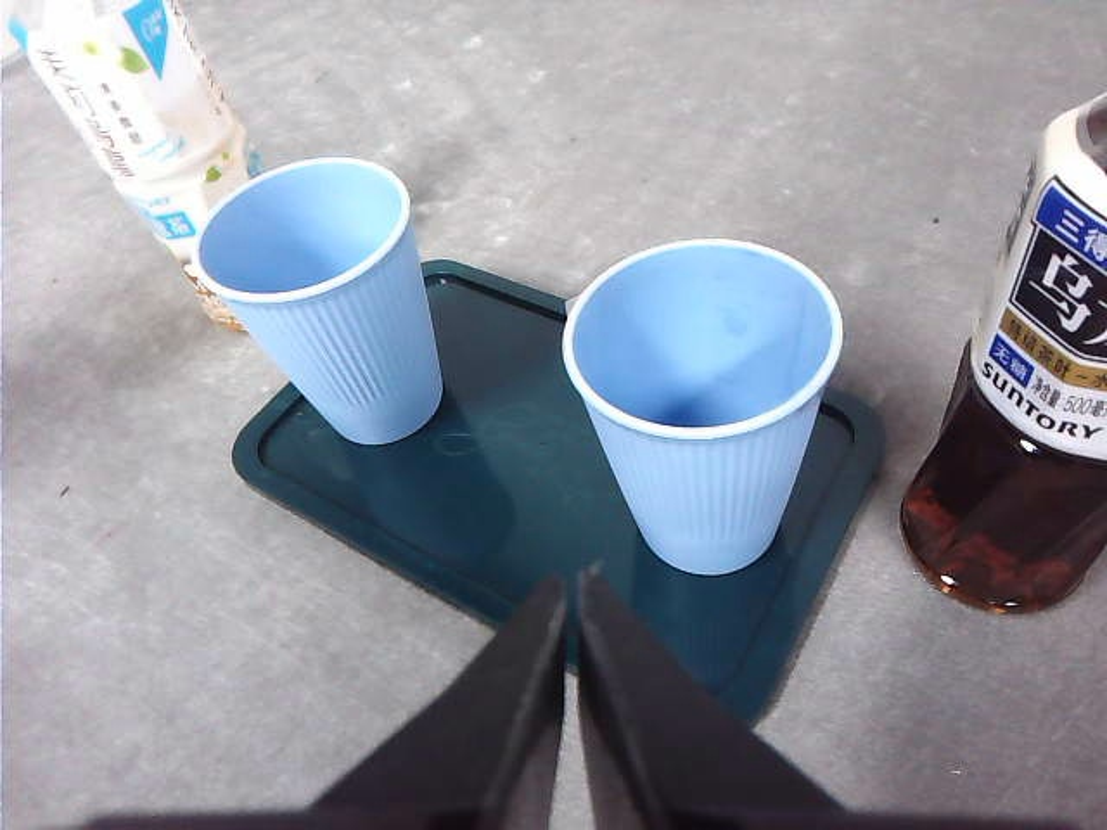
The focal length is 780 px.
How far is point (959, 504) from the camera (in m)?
0.251
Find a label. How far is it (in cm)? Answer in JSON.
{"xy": [1040, 363], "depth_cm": 19.4}
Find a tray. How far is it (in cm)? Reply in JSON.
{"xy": [497, 500], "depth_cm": 33.1}
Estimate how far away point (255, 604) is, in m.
0.323
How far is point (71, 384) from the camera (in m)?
0.420
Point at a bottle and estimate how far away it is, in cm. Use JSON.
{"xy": [121, 64], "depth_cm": 29.8}
